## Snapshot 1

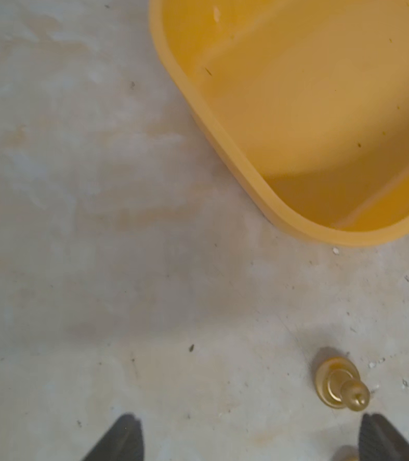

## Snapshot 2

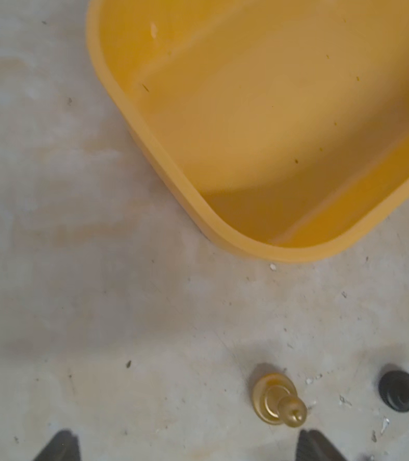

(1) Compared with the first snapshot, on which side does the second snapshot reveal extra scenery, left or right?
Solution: Right
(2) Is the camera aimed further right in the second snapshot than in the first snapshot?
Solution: Yes
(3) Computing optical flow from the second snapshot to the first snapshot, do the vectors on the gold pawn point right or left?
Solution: Right
